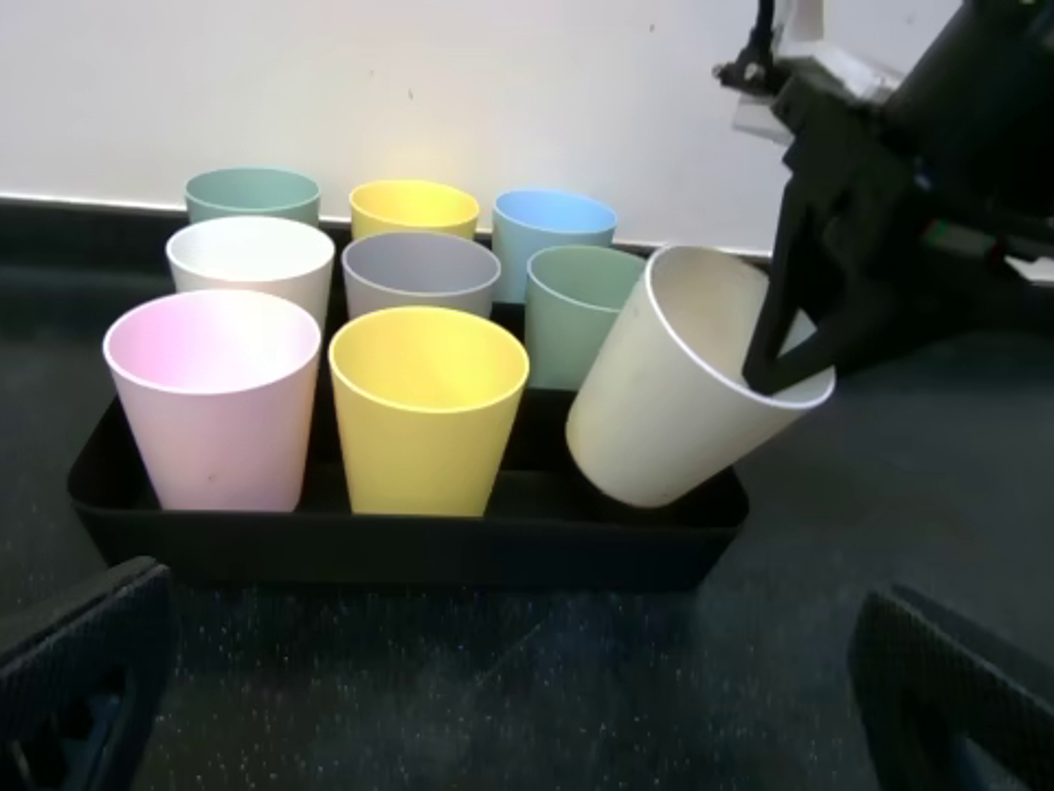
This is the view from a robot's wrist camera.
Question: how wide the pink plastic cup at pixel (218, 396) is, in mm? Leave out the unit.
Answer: 65

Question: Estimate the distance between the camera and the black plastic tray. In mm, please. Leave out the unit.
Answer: 262

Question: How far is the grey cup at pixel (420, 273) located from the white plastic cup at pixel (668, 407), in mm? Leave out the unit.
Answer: 155

